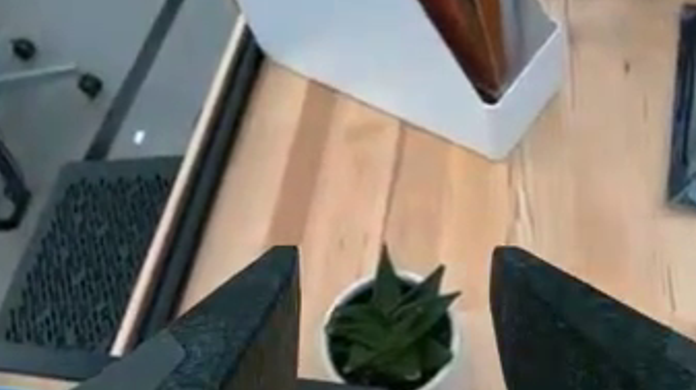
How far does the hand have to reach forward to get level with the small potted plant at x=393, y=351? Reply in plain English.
The small potted plant at x=393, y=351 is 18.7 cm ahead.
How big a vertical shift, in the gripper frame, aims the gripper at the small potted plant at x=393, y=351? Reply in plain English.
Offset is 15.0 cm down.
